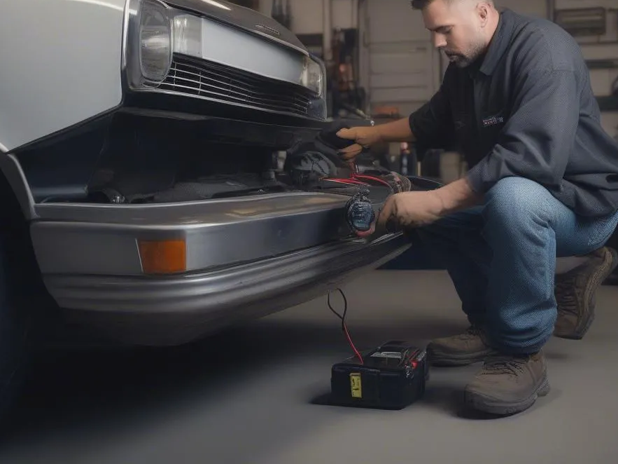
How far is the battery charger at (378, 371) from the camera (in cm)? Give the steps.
Endpoints: (330, 375), (428, 375)
Physical size ~ 23.4 cm
Size in pixels = 428 - 330 = 98 px
Focal length ~ 860 px
Distance from the camera = focal length * physical size / size in pixels = 860 * 23.4 / 98 = 205.3 cm
